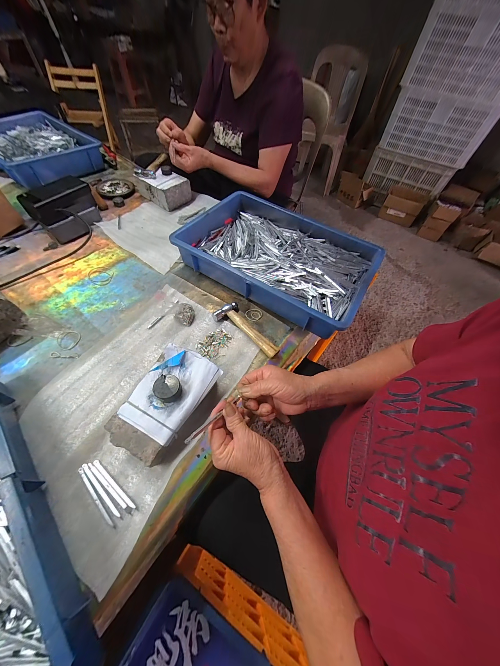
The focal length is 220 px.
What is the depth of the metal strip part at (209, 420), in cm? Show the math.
Edge pixels: (184, 444), (239, 396)
Physical size ≈ 9.0 cm
Size in pixels = sqrt((239 - 184)^2 + (444 - 396)^2) = 73 px
Distance from the camera = focal length * physical size / size in pixels = 220 * 9.0 / 73 = 27.1 cm
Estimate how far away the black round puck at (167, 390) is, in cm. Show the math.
Edge pixels: (152, 388), (182, 388)
Physical size ≈ 4.5 cm
Size in pixels = 182 - 152 = 30 px
Distance from the camera = focal length * physical size / size in pixels = 220 * 4.5 / 30 = 33.0 cm
